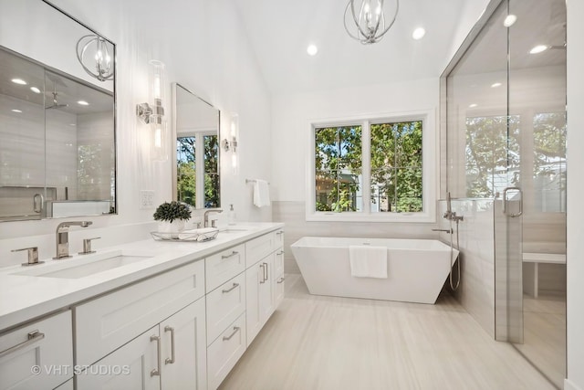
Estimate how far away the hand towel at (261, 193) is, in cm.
326.0
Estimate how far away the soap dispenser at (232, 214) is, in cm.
272.4
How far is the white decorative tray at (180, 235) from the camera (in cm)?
157.9
